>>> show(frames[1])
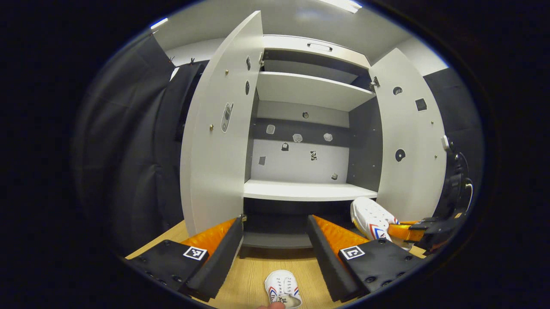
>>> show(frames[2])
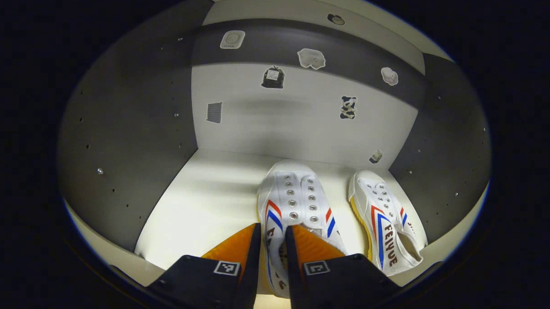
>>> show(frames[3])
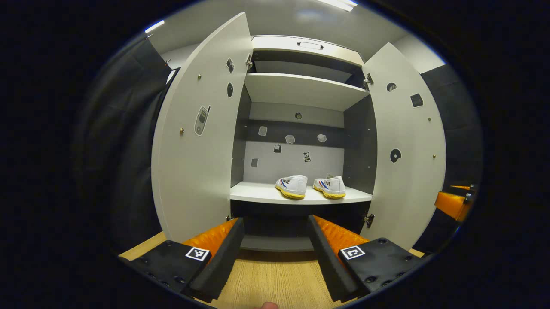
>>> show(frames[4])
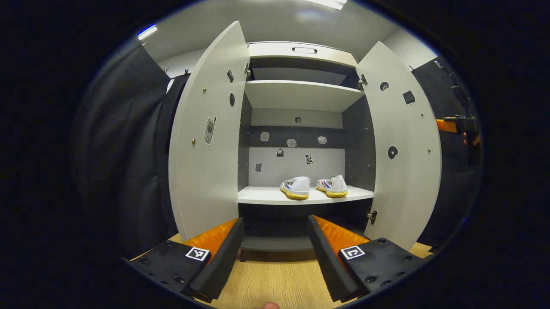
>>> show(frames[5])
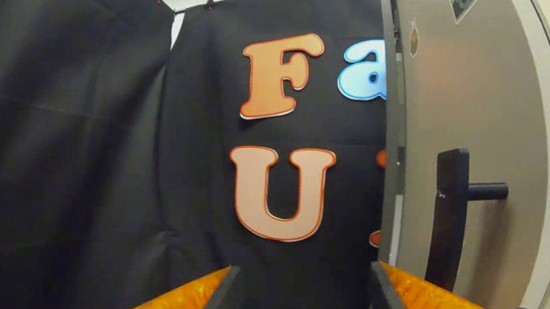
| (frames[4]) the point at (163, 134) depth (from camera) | 70.2 centimetres. |
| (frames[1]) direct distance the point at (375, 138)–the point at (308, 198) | 36.6 centimetres. |
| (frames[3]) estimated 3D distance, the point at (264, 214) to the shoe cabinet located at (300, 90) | 69.2 centimetres. |
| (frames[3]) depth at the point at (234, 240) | 10.4 centimetres. |
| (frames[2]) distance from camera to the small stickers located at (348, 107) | 23.0 centimetres. |
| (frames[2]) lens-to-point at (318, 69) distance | 18.6 centimetres. |
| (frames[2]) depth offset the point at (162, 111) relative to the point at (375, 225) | 2.6 centimetres. |
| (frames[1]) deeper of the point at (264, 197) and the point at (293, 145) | The point at (293, 145). |
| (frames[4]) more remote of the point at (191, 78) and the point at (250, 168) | The point at (250, 168). |
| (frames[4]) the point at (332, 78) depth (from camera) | 57.9 centimetres. |
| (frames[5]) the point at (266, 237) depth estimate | 81.3 centimetres. |
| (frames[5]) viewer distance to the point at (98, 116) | 64.8 centimetres. |
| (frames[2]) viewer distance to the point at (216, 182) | 23.6 centimetres. |
